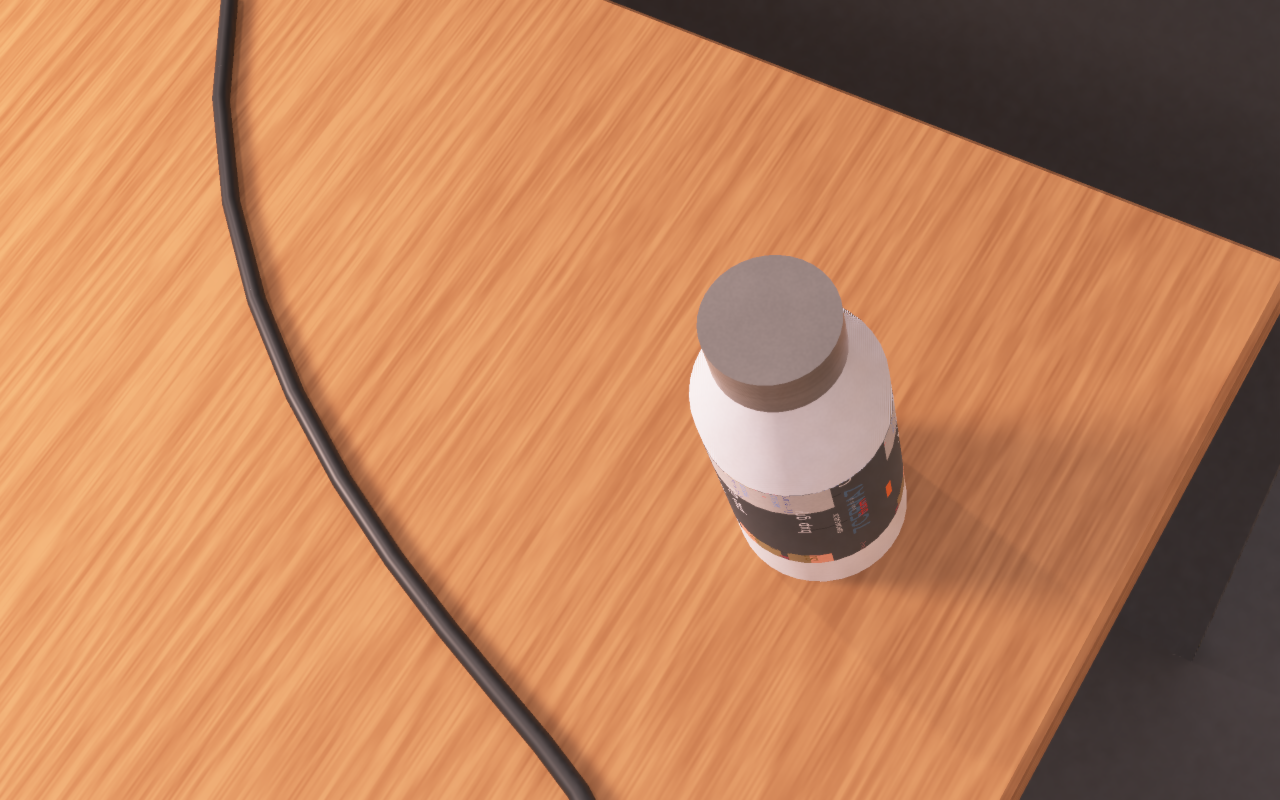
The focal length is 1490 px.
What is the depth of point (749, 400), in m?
0.305
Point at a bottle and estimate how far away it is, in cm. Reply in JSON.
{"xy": [798, 419], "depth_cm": 31.0}
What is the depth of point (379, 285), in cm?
45.3
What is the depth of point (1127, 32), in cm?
54.5
